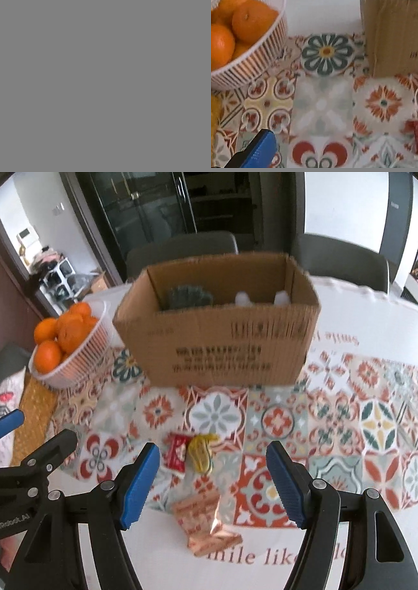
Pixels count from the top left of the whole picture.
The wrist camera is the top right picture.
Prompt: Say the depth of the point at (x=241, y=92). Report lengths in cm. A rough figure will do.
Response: 35 cm

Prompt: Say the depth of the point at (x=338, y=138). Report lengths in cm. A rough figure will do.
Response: 27 cm

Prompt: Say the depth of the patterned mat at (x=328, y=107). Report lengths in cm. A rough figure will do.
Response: 30 cm

